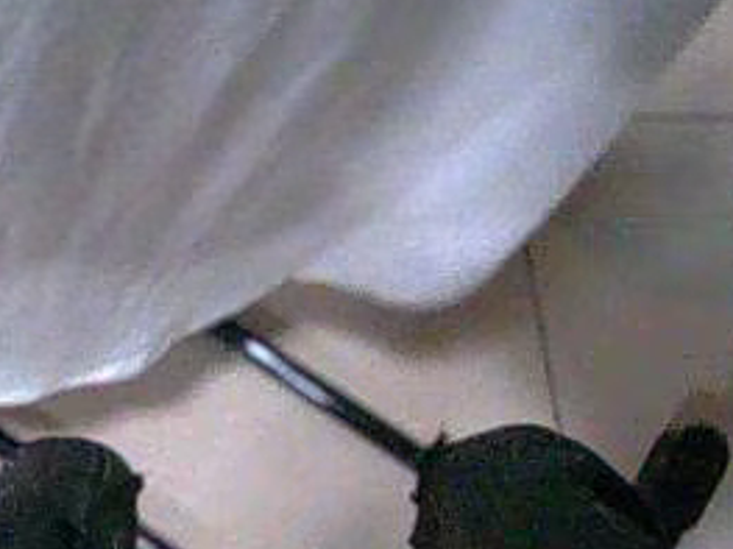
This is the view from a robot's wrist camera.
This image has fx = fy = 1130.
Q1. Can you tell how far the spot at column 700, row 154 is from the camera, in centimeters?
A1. The spot at column 700, row 154 sits about 91.5 centimeters away.

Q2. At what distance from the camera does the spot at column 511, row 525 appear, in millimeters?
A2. 83 millimeters.

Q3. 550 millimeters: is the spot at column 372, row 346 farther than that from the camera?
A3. yes

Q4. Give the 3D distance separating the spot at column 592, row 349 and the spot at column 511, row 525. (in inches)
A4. It comes to 29.3 inches.

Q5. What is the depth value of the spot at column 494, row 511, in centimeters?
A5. It's 8.7 centimeters away.

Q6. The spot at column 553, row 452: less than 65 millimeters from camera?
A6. no

